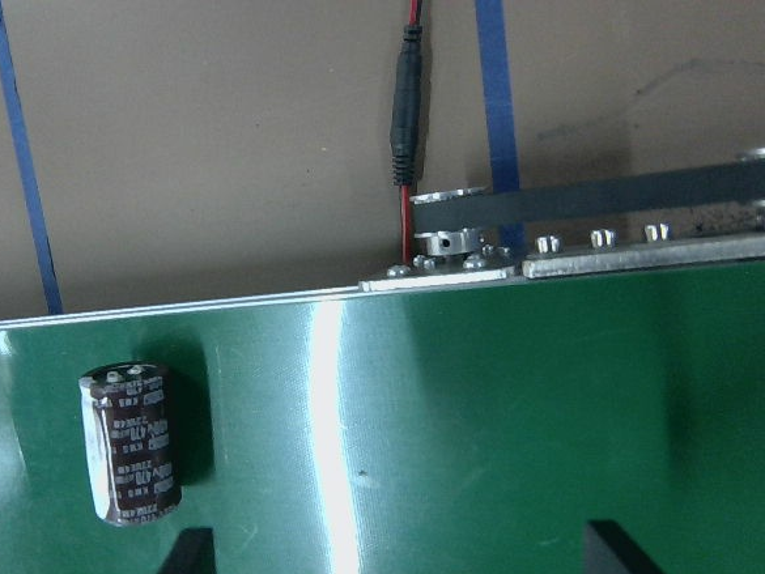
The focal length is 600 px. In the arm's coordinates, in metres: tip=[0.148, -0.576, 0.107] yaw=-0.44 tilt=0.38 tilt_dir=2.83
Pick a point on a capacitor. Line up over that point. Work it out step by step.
Capacitor: at (135, 489)
Spot straight below the gripper: (431, 479)
Offset right in the image: about -0.103 m
Offset up in the image: about -0.010 m
Image right, in the arm's axes = (cos(yaw), sin(yaw)) = (cos(-0.44), sin(-0.44)) = (0.905, -0.426)
Image up, in the arm's axes = (-sin(yaw), cos(yaw)) = (0.426, 0.905)
Move = offset right * image right + offset up * image up = -0.103 * (0.905, -0.426) + (-0.010) * (0.426, 0.905) = (-0.097, 0.035) m
Goal = tip + move = (0.148, -0.576) + (-0.097, 0.035) = (0.051, -0.541) m
Length of the move = sqrt((-0.097)^2 + 0.035^2) = 0.103 m
Lined up before the move (within 0.02 m)? 0.103 >= 0.02, so no
